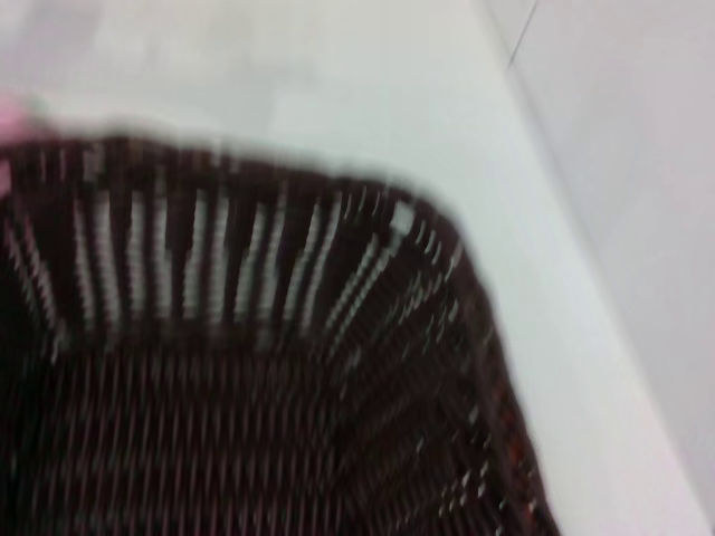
Can you tell how far point <164, 421> is from the camera in inches? -> 12.8 inches.
Work out how far point <450, 116> is from the camera's viewpoint. Report lengths in inches. -> 21.4 inches.
distance from point <387, 56> to point <187, 404> in inches? -> 14.5 inches.
